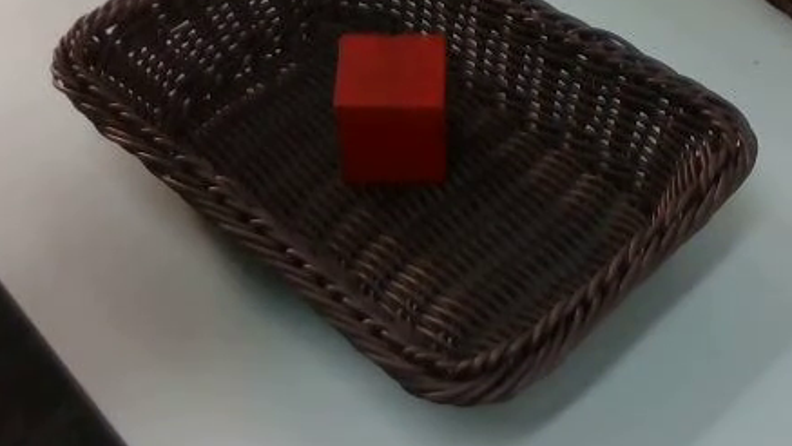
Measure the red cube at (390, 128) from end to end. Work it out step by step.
Physical span ≈ 6.7 cm
Opposite edges: (389, 36), (391, 181)
Span in pixels = √((391 − 389)² + (181 − 36)²) = 145 px
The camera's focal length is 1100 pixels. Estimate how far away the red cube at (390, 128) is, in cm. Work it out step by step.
Distance = focal length × physical span / span in pixels = 1100 × 6.7 / 145 = 50.8 cm
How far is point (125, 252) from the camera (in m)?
0.505
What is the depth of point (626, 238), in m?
0.487
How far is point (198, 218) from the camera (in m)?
0.517
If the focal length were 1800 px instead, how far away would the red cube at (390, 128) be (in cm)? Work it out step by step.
Distance = focal length × physical span / span in pixels = 1800 × 6.7 / 145 = 83.2 cm
